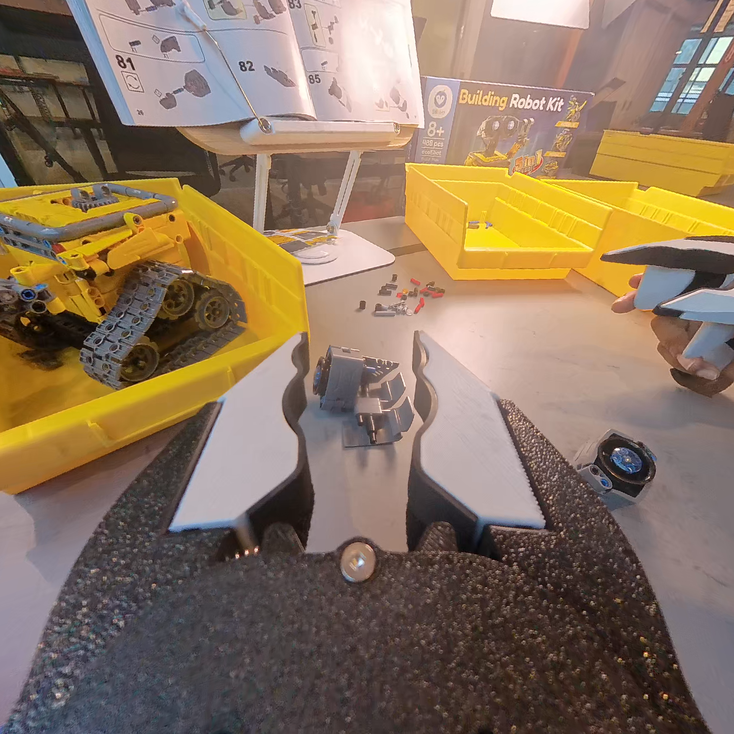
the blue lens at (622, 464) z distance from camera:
194 millimeters.
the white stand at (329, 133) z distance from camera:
333 millimeters.
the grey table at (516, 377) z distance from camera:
298 millimeters.
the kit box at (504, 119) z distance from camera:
571 millimeters.
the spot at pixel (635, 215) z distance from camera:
397 millimeters.
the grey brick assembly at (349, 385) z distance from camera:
232 millimeters.
